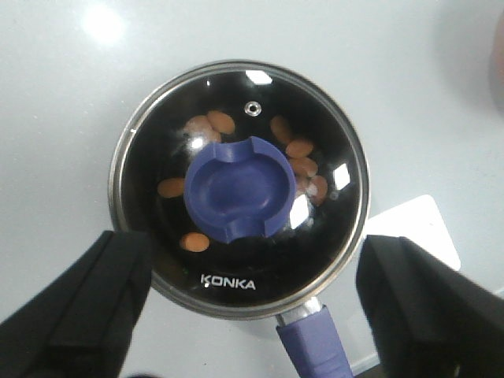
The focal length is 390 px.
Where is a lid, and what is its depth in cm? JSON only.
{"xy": [176, 190], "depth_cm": 33.9}
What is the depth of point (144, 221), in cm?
28.8
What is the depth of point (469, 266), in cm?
34.9
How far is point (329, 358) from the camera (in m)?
0.257
